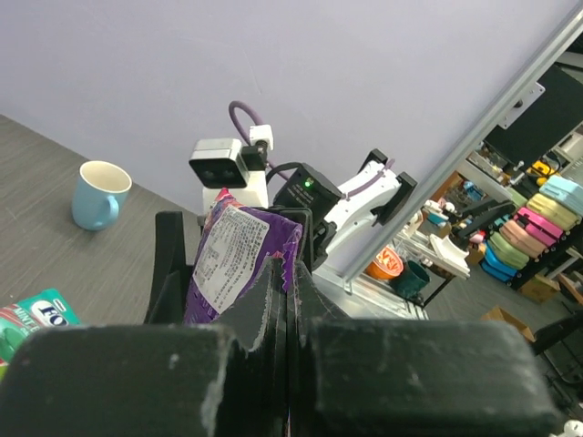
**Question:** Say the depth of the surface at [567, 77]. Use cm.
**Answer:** Depth: 80.5cm.

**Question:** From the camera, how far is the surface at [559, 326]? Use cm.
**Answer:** 314.6cm.

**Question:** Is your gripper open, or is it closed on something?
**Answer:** My gripper seems to be closed on a purple packet.

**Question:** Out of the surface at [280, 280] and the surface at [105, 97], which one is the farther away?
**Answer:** I think the surface at [105, 97].

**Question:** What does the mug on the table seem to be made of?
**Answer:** The mug seems to be made of ceramic.

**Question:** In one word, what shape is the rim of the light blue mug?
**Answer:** Round

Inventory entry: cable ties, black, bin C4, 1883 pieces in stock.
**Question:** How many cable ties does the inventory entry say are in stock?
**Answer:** The entry says there are 1883 pieces in stock.

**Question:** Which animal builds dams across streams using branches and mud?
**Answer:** The beaver

